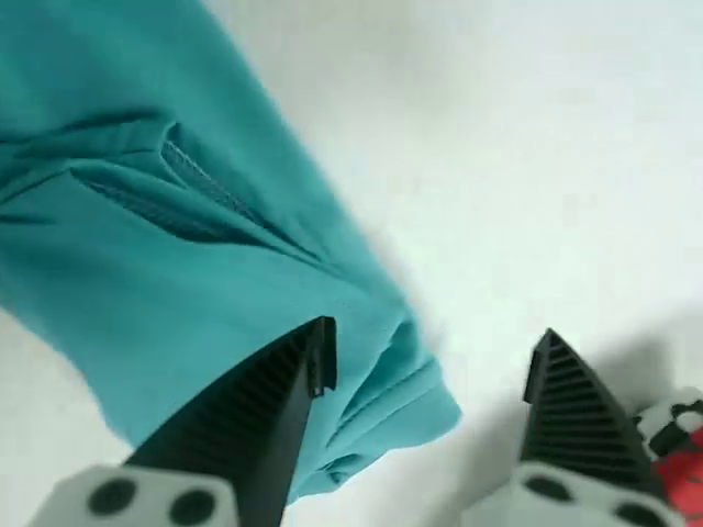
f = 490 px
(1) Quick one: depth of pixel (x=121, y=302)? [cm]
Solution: 17 cm.
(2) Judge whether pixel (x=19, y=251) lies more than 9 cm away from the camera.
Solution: Yes.
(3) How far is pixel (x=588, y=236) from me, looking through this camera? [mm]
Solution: 205 mm.
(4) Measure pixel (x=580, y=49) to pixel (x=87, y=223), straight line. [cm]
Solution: 19 cm.
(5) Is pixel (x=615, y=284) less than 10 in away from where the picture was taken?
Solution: Yes.
